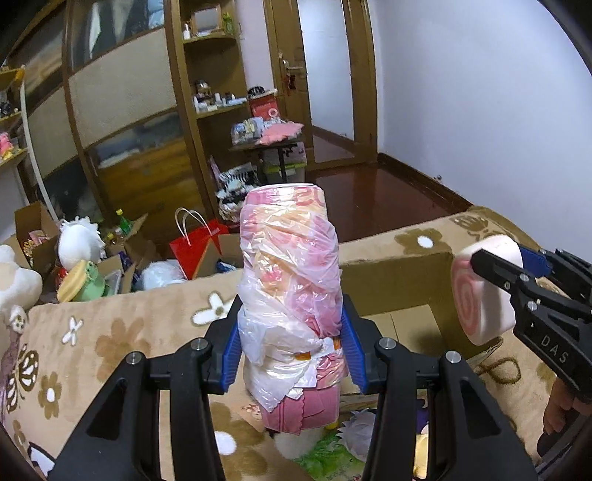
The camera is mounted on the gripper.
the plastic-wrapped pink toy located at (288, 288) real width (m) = 0.047
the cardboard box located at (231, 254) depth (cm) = 84.5
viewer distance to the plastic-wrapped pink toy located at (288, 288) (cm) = 10.0
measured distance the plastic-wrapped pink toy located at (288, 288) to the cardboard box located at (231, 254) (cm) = 78.1
